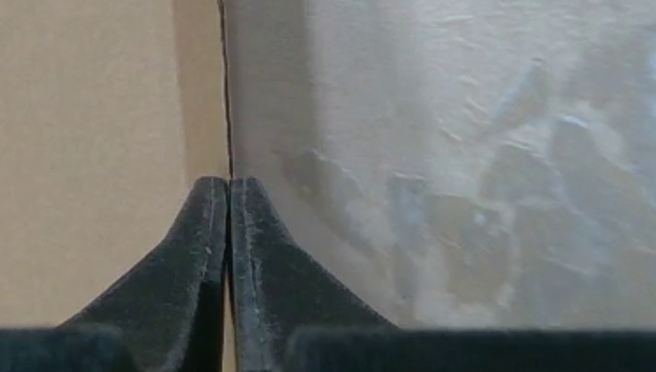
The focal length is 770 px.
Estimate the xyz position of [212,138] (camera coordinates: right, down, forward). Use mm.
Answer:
(-31, -13, 200)

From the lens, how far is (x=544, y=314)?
20.4 cm

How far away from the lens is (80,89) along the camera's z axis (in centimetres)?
20.0

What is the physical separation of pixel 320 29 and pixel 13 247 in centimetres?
10.5

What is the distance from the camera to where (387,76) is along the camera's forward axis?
0.656 ft

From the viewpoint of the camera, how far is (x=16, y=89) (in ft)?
0.668

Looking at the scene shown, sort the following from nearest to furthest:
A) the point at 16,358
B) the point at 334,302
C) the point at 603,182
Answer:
the point at 16,358
the point at 334,302
the point at 603,182

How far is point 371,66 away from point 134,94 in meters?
0.063

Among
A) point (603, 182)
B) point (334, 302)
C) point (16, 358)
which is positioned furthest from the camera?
point (603, 182)

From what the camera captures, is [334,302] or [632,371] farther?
[334,302]

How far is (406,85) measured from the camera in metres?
0.200

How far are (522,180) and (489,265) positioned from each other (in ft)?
0.076

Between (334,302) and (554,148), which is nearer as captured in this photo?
(334,302)

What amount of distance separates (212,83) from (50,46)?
47mm

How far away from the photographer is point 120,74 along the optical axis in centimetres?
19.8

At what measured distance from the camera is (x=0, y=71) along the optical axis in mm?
204

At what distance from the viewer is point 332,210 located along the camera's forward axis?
0.207 m

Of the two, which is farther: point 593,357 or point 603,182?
point 603,182

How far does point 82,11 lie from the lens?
0.198m

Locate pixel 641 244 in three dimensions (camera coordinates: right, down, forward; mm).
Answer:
(75, 14, 199)

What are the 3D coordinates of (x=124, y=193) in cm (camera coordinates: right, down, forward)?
(-5.5, 0.2, 20.1)

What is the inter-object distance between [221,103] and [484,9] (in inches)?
2.80

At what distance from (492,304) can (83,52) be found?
0.413ft
